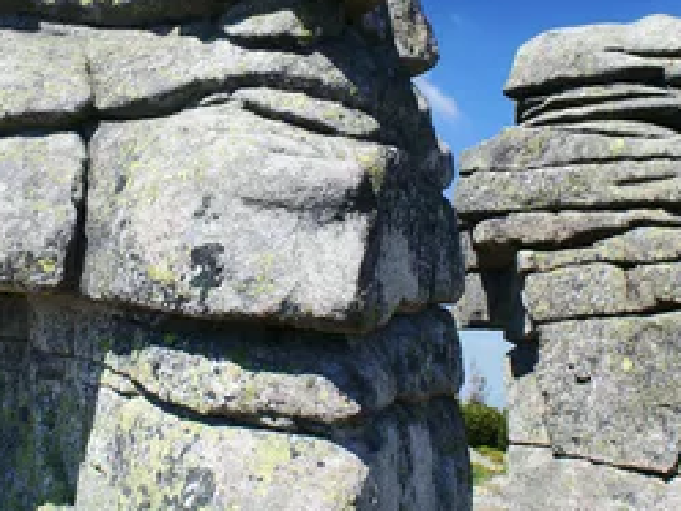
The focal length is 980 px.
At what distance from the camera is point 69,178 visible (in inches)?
272

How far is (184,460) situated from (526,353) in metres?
9.48

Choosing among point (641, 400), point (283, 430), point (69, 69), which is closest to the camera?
point (283, 430)

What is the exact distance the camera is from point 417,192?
26.1 ft

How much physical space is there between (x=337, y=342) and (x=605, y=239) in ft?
27.0

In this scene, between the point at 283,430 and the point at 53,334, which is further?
the point at 53,334

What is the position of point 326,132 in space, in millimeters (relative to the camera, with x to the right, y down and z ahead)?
(-102, -878, 6891)

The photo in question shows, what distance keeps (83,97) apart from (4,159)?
754mm

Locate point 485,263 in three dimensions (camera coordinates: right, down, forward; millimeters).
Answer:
(2194, 92, 15327)

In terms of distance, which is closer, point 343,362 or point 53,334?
point 343,362

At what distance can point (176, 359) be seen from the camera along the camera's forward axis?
6501mm

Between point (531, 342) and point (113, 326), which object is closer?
point (113, 326)

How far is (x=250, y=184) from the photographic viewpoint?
20.2ft

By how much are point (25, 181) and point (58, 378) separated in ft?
5.52

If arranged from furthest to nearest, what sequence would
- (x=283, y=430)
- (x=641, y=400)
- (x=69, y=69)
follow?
(x=641, y=400) → (x=69, y=69) → (x=283, y=430)

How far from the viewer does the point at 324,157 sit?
20.9ft

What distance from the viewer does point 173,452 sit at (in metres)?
6.33

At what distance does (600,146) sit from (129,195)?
909 cm

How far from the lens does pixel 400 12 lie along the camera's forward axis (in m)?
9.59

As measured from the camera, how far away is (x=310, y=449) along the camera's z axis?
6.17 metres

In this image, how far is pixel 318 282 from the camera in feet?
19.9

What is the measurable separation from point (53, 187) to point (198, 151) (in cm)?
122

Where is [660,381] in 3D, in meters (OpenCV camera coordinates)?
(4.02, 1.55, 13.03)
